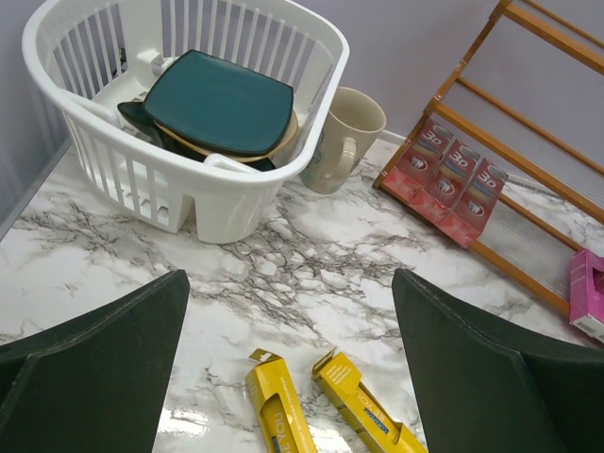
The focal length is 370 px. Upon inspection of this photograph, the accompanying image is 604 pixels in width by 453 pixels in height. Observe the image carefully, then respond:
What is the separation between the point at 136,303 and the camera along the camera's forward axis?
104mm

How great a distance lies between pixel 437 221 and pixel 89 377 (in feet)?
1.84

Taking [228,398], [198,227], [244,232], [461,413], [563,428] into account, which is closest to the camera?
[563,428]

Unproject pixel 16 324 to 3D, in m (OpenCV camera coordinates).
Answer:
(-0.282, 0.091, 0.357)

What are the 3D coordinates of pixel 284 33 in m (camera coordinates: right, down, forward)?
(-0.033, -0.324, 0.601)

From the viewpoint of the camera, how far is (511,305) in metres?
0.57

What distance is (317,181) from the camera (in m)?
0.57

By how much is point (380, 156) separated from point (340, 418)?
464 mm

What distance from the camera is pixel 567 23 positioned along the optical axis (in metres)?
0.51

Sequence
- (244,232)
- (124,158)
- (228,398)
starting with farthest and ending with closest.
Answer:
(244,232) → (228,398) → (124,158)

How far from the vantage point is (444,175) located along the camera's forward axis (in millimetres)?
607

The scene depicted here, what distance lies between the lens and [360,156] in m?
0.52

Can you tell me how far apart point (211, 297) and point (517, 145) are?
0.53 meters

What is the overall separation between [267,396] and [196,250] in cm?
20.0

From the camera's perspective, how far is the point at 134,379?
0.10 m

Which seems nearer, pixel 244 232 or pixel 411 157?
pixel 244 232

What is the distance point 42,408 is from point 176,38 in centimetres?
65.2

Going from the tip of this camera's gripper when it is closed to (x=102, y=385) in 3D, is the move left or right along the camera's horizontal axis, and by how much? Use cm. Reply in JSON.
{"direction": "left", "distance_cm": 4.1}

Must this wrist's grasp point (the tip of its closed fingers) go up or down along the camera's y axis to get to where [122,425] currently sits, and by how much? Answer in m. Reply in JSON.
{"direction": "down", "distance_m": 0.031}

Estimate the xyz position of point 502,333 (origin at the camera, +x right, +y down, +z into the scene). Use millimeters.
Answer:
(44, 23, 81)

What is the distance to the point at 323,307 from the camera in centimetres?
47.2

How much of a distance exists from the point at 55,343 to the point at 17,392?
0.056ft

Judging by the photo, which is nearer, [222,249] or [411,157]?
[222,249]

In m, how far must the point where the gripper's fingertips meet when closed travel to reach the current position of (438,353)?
0.07

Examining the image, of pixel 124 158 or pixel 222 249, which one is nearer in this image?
pixel 124 158

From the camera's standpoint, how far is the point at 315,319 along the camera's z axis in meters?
0.46

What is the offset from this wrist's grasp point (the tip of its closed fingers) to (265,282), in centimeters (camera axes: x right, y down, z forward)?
(-4.3, 4.6, 31.8)
